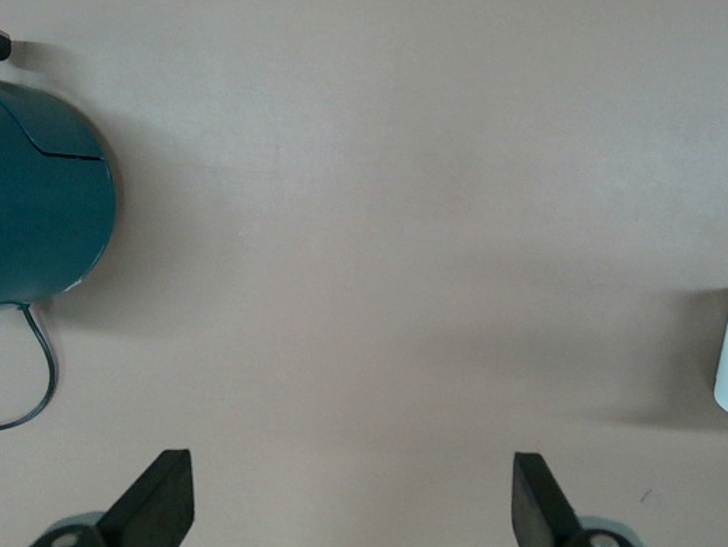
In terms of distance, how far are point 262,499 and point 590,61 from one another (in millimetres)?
624

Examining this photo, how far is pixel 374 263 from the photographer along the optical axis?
2.000 feet

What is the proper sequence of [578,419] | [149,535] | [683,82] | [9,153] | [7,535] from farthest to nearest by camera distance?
[7,535] > [578,419] > [683,82] > [9,153] > [149,535]

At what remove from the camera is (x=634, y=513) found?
2.114 feet

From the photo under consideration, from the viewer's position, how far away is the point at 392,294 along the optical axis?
0.614 m

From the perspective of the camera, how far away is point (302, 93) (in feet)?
1.916

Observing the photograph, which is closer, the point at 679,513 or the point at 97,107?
the point at 97,107

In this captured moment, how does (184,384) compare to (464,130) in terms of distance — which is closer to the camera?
(464,130)

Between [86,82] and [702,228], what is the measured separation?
688mm

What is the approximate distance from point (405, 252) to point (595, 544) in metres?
0.509

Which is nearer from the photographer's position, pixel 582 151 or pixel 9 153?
pixel 9 153

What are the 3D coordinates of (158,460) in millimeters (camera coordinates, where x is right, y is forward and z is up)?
(-63, 168, -57)

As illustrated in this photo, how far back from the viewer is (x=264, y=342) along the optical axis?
2.061ft

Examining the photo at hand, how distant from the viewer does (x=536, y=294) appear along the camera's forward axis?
1.994 ft

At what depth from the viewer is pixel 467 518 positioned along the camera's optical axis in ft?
2.142

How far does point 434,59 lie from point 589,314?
329 mm

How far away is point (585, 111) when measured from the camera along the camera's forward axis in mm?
576

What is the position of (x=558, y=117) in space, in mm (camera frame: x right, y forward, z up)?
(209, 578, 168)

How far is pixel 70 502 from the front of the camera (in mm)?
668

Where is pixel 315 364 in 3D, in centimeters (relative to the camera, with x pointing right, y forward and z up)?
(-5.5, 63.0, -10.5)

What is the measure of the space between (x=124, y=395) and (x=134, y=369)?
0.117 feet

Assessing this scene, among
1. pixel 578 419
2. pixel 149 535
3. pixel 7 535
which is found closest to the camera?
pixel 149 535

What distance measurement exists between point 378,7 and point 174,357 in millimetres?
445
